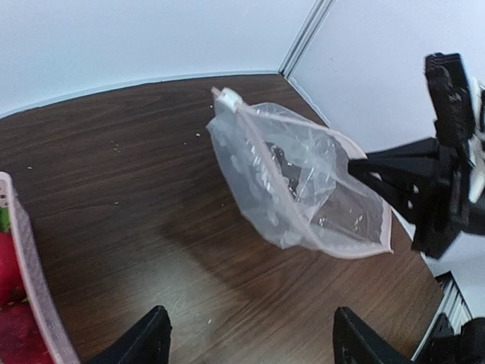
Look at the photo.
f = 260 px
1. need to line the fingers up with the bag near (295,178), which way, left or right?
Right.
2. From the tips of the fingers, how far forward along the approach axis is the bag near (295,178)?
13.5 cm forward.
